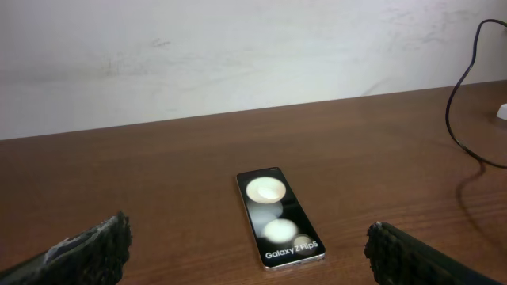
how far to strafe and how far to raise or lower to aim at the phone at [289, 244]
[cm] Answer: right: 4.0 cm, then down: 15.5 cm
What's the approach distance from the fingertips to the phone at [289, 244]? [cm] Answer: 13.7 cm
